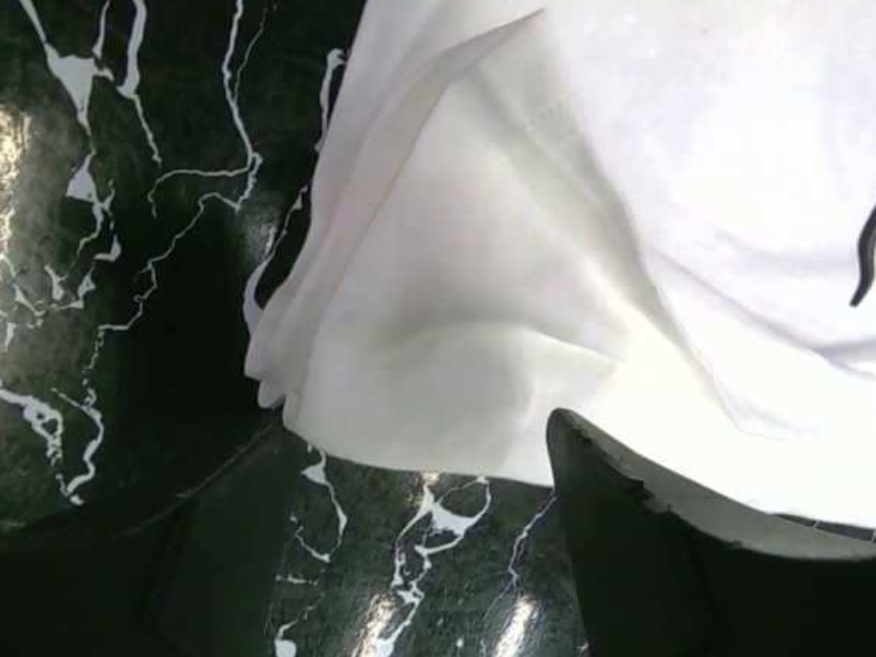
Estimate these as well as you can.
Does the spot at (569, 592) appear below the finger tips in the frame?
Yes.
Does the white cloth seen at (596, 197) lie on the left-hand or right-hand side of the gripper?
Right!
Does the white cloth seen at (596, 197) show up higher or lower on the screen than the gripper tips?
In the picture, the white cloth seen at (596, 197) appears higher than the gripper tips.
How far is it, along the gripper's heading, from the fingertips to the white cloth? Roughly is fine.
About 59 mm along the axis.
